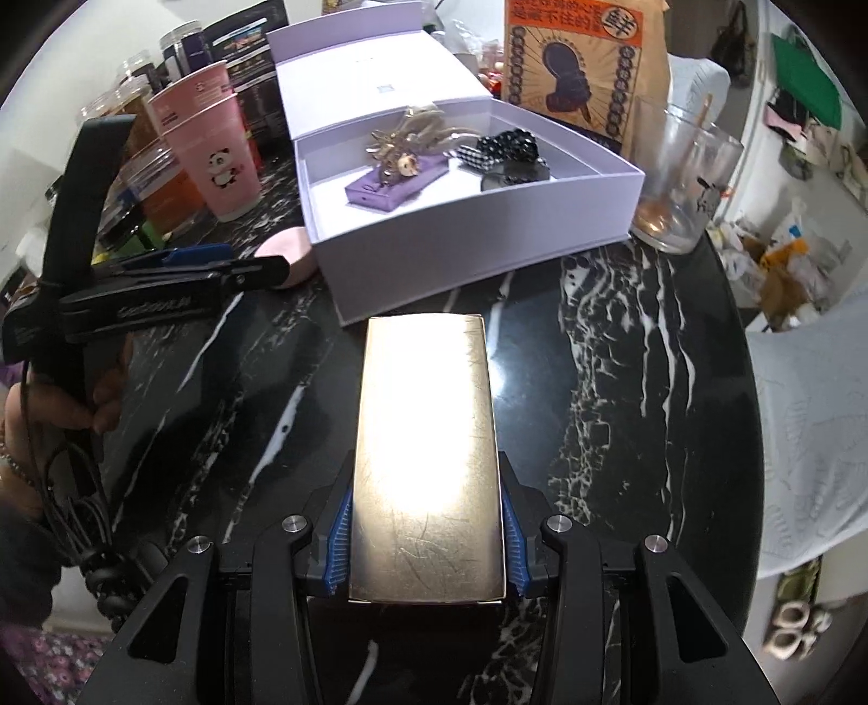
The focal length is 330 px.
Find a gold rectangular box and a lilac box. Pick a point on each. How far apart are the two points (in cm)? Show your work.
Gold rectangular box: at (426, 483), depth ≈ 9.4 cm
Lilac box: at (453, 236), depth ≈ 16.4 cm
Gap in the image plane ≈ 10.4 cm
Depth gap = 16.4 - 9.4 = 7.0 cm
Straight-line distance = √(gap in the image plane² + depth gap²) = √(10.4² + 7.0²) = 12.5 cm
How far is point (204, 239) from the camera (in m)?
0.285
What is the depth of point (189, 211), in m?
0.295
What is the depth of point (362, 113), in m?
0.261
